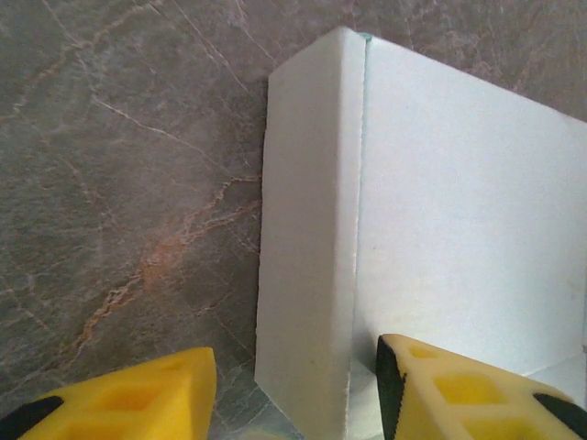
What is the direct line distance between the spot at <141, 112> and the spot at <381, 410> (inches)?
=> approx. 3.9 in
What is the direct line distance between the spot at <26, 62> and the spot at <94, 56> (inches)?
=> approx. 0.6 in
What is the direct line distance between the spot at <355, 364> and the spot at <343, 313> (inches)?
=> approx. 0.6 in
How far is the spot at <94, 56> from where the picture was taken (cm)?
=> approx. 9.0 cm
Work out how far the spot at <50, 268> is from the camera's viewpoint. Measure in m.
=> approx. 0.088 m
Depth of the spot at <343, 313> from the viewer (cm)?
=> approx. 8.5 cm
